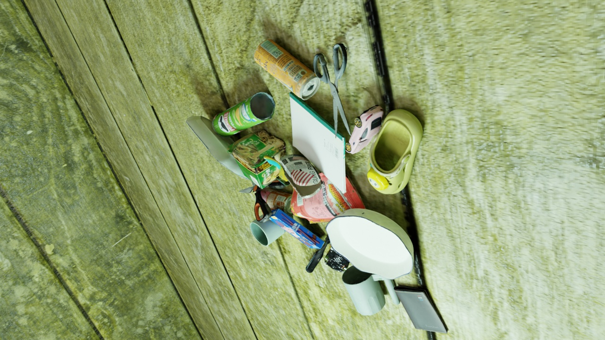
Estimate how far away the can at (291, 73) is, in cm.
89.2
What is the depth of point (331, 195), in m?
0.994
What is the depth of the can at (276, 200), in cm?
122.1
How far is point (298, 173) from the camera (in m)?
0.967
